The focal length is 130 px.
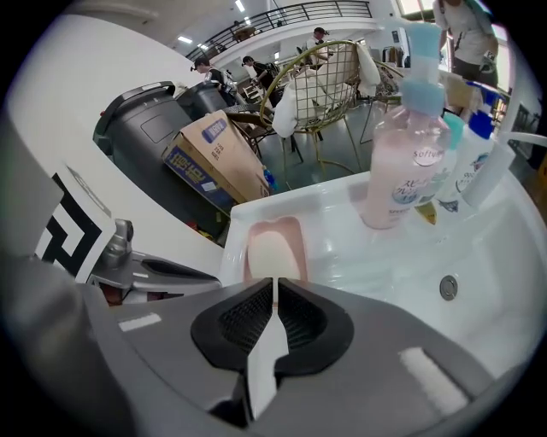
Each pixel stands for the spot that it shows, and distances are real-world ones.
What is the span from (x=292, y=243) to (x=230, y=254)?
4.14 inches

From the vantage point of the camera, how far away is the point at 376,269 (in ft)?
0.455

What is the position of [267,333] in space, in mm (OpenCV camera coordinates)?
(-10, 153, 133)

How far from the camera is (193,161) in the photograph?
45.3 cm

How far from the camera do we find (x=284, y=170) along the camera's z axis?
3.937ft

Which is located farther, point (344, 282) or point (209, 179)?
point (209, 179)

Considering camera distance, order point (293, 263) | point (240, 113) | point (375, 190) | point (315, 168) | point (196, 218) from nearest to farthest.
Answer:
1. point (375, 190)
2. point (293, 263)
3. point (196, 218)
4. point (240, 113)
5. point (315, 168)

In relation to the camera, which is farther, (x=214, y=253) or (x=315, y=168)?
(x=315, y=168)

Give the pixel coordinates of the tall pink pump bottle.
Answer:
(402, 163)

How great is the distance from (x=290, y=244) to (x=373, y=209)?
107 millimetres

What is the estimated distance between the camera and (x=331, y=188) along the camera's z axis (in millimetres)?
183

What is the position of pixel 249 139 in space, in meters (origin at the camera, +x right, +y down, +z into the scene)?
(-0.226, -0.683, 1.041)

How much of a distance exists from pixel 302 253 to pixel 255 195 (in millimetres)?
669

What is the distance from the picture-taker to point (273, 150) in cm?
157.2

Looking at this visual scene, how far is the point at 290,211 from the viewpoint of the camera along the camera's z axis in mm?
205

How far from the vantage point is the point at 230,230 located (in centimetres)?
22.9

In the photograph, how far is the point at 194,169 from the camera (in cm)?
47.8

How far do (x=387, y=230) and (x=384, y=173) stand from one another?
10.2 centimetres
